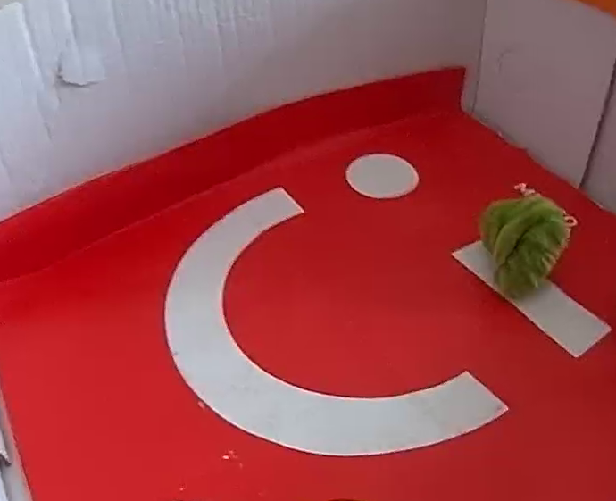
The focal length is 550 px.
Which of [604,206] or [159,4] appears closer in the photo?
[159,4]

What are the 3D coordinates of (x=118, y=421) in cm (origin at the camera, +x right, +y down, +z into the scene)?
(-5.8, 4.9, 15.3)

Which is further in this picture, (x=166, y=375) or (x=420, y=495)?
(x=166, y=375)

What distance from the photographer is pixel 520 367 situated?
0.161 m

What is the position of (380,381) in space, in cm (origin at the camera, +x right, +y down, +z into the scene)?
(2.2, 3.9, 16.0)

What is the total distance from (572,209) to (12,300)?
237 mm

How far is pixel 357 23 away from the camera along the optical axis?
0.770 ft

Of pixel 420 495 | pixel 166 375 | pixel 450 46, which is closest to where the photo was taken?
pixel 420 495

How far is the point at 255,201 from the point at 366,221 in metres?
0.048

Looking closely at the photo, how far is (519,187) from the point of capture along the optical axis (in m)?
0.239

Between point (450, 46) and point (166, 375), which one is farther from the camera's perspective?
point (450, 46)

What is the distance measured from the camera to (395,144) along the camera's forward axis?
0.263m

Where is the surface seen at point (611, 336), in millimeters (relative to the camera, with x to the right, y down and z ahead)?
(105, 25, 168)

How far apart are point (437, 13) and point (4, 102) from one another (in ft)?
0.634

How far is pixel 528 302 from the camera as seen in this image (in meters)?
0.183

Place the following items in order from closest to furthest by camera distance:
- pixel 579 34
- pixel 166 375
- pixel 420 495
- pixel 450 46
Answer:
pixel 420 495 < pixel 166 375 < pixel 579 34 < pixel 450 46

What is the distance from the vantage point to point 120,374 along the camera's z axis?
166 mm

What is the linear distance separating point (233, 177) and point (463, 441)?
15.1cm

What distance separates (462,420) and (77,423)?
0.117 metres

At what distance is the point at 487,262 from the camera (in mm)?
202

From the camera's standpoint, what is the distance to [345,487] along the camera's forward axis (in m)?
0.133

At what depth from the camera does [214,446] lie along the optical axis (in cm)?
14.6

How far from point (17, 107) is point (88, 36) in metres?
0.036
